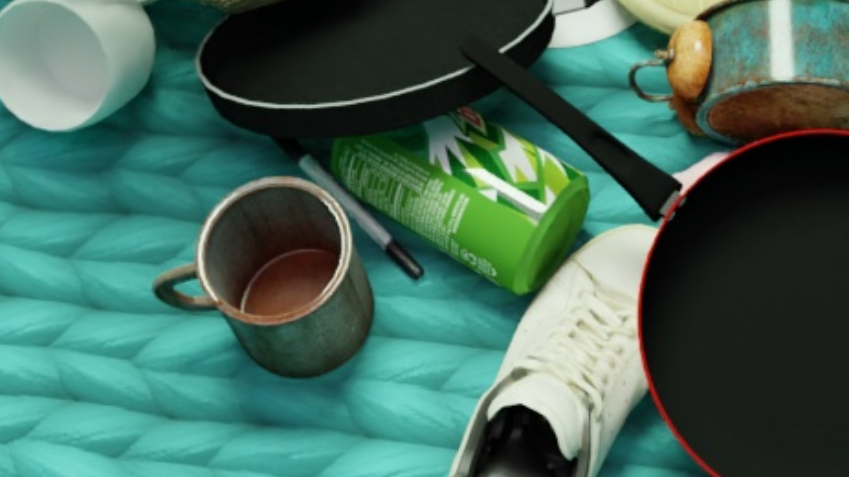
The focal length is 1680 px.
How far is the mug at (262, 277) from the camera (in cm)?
99.2
